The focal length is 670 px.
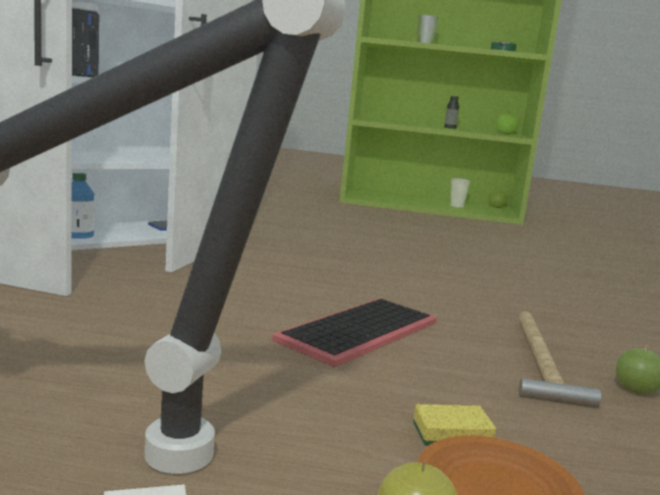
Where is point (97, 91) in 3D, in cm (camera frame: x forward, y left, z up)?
(61.2, 21.2, 14.2)

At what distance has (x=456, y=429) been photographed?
0.804m

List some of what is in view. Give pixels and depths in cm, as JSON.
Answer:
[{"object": "sponge", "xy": [451, 421], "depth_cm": 81.5}, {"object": "hammer", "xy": [551, 374], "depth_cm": 99.1}, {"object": "keyboard", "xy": [354, 331], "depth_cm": 110.4}]

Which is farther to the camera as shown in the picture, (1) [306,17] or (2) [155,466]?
(2) [155,466]

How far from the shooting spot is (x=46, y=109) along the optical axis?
0.625m

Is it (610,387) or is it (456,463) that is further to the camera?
(610,387)

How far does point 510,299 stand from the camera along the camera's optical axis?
4.667ft

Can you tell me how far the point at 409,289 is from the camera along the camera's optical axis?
4.661 ft

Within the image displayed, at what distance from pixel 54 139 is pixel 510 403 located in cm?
68.1

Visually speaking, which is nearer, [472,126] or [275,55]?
[275,55]

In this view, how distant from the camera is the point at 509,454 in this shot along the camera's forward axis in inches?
30.83

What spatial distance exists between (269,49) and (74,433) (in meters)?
0.485

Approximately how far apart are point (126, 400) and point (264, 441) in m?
0.195

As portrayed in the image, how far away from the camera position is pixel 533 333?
3.794 feet

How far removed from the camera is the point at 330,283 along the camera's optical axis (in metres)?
1.407

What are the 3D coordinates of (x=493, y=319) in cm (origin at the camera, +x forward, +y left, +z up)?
(128.1, -31.6, -13.9)

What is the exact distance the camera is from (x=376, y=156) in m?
2.541

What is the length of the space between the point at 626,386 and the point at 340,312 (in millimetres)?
478
